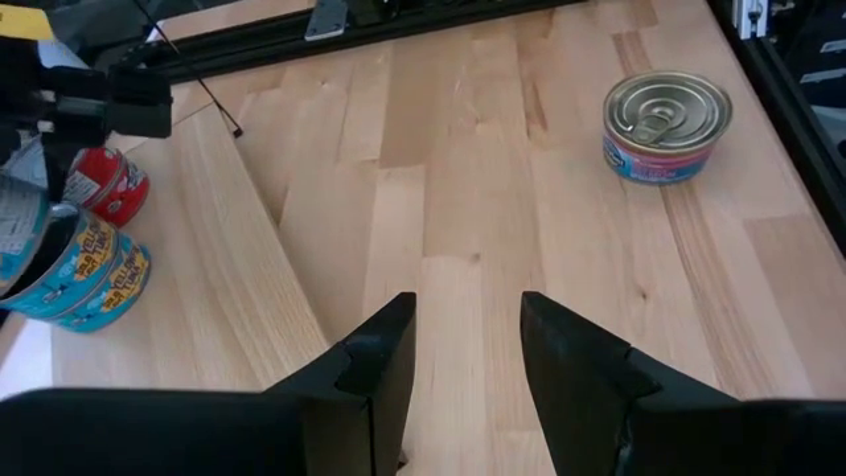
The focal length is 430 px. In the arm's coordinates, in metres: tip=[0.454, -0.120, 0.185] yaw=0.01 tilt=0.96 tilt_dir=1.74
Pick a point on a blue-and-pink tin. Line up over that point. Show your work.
Blue-and-pink tin: at (668, 126)
Where the gripper would land: (512, 441)
Offset right in the picture ≈ 0.136 m
Offset up in the picture ≈ 0.196 m
Picture right, in the arm's axes = (cos(yaw), sin(yaw)) = (cos(0.01), sin(0.01)) = (1.000, 0.010)
Picture up, in the arm's axes = (-sin(yaw), cos(yaw)) = (-0.010, 1.000)
Move = offset right * picture right + offset up * picture up = 0.136 * (1.000, 0.010) + 0.196 * (-0.010, 1.000) = (0.134, 0.197) m
Goal = tip + move = (0.454, -0.120) + (0.134, 0.197) = (0.588, 0.077) m
Distance to move = sqrt(0.134^2 + 0.197^2) = 0.238 m
Lined up already (within 0.02 m)? 0.238 >= 0.02, so no
